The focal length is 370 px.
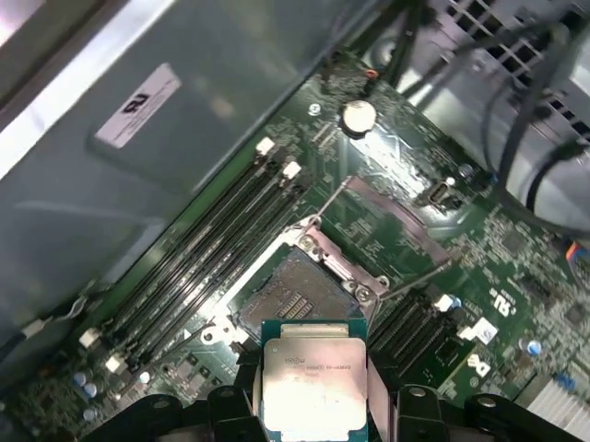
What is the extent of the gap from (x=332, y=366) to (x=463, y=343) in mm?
99

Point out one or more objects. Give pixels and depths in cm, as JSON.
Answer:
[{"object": "glossy green circuit board", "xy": [516, 267], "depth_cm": 22.5}, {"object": "cpu", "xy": [313, 381], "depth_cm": 14.6}, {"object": "open socket", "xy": [293, 296], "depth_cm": 22.0}]

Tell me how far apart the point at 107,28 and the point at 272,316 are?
0.569 feet

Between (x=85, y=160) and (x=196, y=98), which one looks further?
(x=196, y=98)

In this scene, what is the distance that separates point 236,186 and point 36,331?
128 mm

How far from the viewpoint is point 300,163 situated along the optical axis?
227 mm

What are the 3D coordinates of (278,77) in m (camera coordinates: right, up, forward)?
(-0.009, 0.079, 0.195)

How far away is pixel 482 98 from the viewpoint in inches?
9.55

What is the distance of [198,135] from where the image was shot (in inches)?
6.62

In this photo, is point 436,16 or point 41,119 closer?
point 41,119

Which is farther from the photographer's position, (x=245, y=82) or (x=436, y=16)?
(x=436, y=16)

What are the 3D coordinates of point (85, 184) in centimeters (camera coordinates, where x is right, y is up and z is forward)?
(-7.1, 1.4, 12.3)

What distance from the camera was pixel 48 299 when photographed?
172mm

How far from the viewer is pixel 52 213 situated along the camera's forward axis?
0.12 metres

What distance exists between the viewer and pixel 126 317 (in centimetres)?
21.9

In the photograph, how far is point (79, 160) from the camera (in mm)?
111

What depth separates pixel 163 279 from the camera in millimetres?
223

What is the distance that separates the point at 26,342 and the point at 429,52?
0.962 feet
